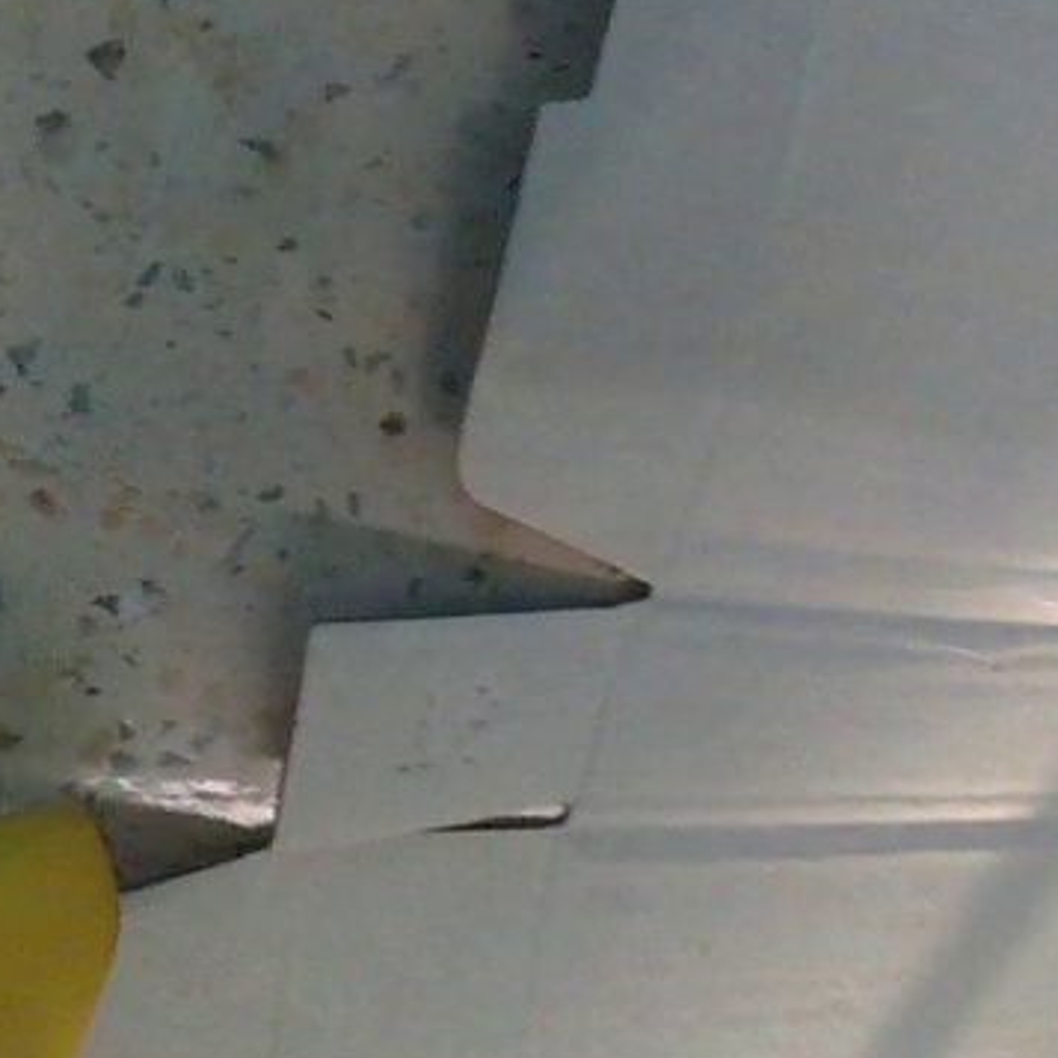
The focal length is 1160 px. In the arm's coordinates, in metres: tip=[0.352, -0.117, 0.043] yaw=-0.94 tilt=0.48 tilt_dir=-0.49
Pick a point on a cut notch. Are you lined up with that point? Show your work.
Cut notch: at (558, 588)
Spot straight below the gripper: (548, 708)
Error right in the picture ≈ 0.001 m
Error up in the picture ≈ 0.013 m
Picture right, in the arm's axes = (cos(yaw), sin(yaw)) = (cos(-0.94), sin(-0.94)) = (0.590, -0.808)
Picture up, in the arm's axes = (-sin(yaw), cos(yaw)) = (0.808, 0.590)
Move = error right × picture right + error up × picture up = 0.001 × (0.590, -0.808) + 0.013 × (0.808, 0.590) = (0.011, 0.007) m
New position = tip + move = (0.352, -0.117) + (0.011, 0.007) = (0.363, -0.110) m
Distance to move = √(0.011² + 0.007²) = 0.013 m
Lined up (within 0.02 m)? 0.013 < 0.02, so yes
